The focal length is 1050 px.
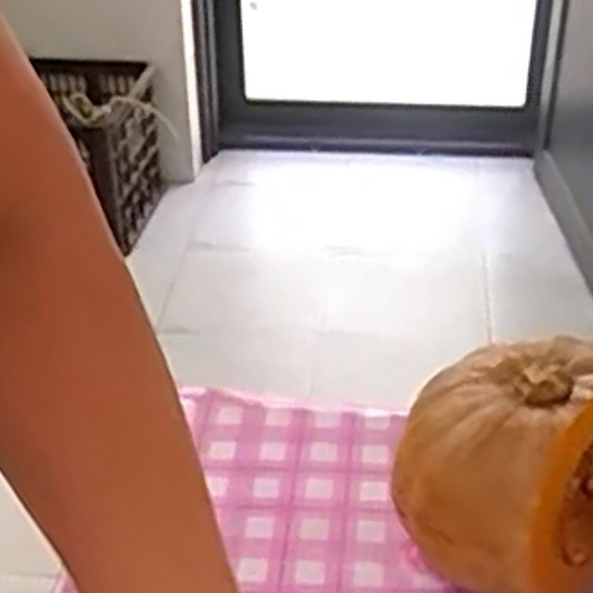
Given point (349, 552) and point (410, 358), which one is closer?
point (349, 552)

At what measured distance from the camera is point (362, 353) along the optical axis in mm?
1921

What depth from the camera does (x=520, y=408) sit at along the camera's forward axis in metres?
0.611

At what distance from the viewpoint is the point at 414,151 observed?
2467mm

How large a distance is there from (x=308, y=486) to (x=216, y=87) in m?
1.823

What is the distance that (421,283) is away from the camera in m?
2.054

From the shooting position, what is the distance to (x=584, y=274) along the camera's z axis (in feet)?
6.602

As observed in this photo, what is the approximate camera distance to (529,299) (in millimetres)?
1965

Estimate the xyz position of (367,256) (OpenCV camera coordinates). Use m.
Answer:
(0.143, -0.081, 2.142)

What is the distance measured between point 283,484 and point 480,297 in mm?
1296

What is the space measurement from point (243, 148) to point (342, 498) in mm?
1893

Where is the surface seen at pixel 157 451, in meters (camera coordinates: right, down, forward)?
(-0.054, 0.061, 0.410)

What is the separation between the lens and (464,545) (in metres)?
0.594

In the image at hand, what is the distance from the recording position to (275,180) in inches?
97.86

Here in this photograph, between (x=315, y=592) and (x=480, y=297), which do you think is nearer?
(x=315, y=592)

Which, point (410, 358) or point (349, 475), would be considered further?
point (410, 358)

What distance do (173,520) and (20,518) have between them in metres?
1.221

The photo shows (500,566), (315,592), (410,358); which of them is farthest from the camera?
(410,358)

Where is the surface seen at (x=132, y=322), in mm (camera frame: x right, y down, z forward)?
(-65, 10, 415)

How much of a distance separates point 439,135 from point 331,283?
0.593 m

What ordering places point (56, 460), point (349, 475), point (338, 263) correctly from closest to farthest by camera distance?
point (56, 460) → point (349, 475) → point (338, 263)

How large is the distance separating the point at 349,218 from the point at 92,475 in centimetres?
194.2

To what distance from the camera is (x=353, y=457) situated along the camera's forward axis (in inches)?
30.51
